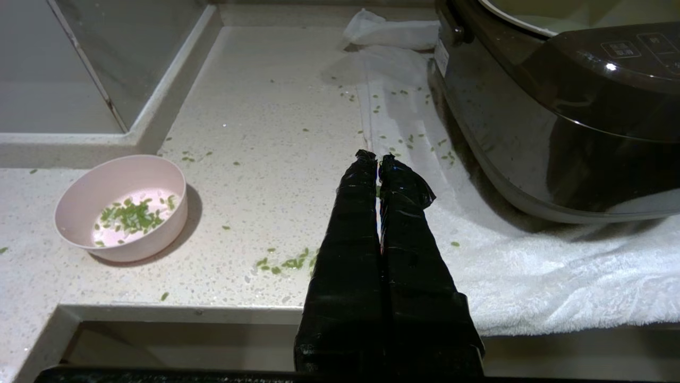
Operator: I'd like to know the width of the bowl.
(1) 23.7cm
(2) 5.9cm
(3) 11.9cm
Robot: 3
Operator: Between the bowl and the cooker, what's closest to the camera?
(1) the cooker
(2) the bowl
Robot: 1
